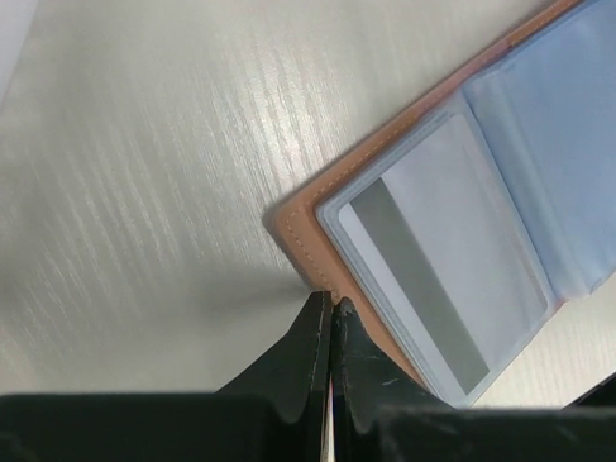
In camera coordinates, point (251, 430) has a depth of 3.4 cm.
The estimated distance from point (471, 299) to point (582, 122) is 7.3 cm.
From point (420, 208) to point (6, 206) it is 11.2 cm.
